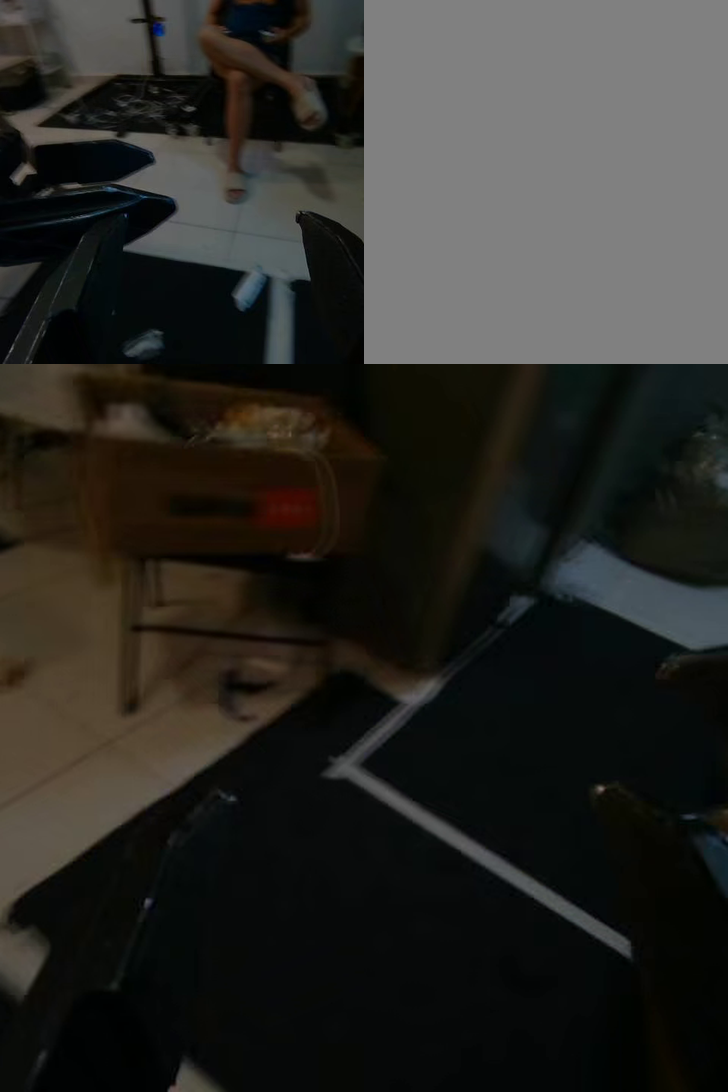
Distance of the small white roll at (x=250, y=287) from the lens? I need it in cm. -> 95.2
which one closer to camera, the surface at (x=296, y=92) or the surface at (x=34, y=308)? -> surface at (x=34, y=308)
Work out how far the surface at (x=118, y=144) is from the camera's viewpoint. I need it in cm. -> 18.8
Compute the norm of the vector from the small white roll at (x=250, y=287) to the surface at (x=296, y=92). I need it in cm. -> 71.5
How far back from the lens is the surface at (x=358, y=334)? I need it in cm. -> 7.1
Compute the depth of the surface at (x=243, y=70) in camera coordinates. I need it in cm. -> 119.7
